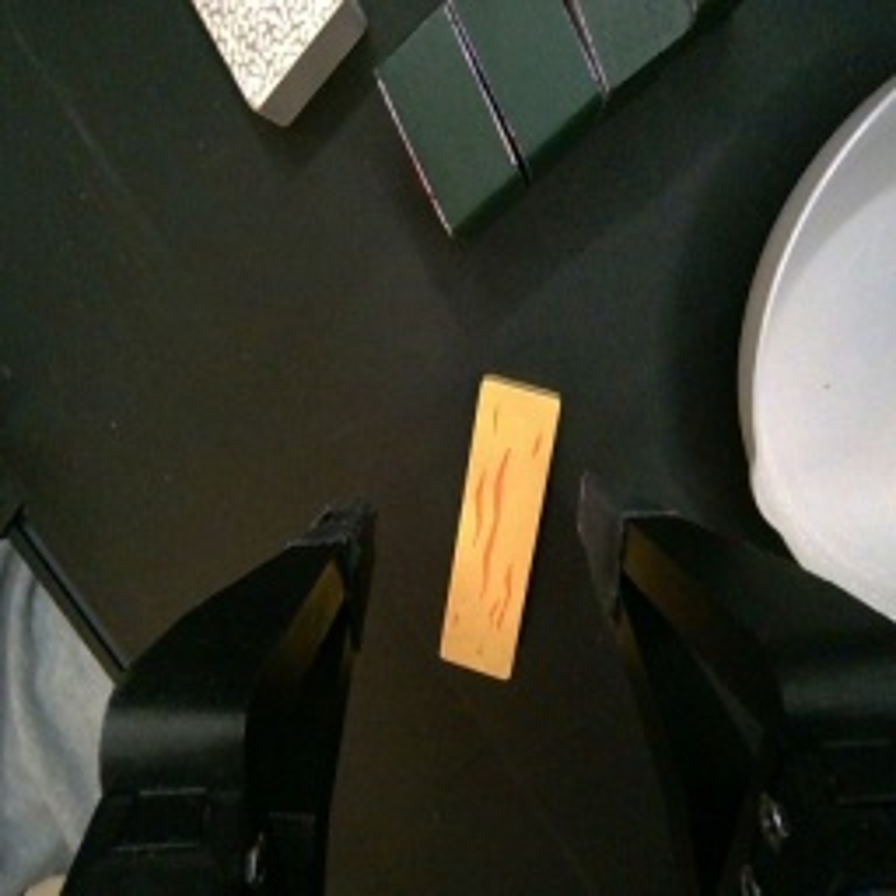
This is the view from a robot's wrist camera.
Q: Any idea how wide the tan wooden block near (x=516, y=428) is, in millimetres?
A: approximately 25 millimetres
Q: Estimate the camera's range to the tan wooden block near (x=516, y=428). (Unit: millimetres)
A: approximately 177 millimetres
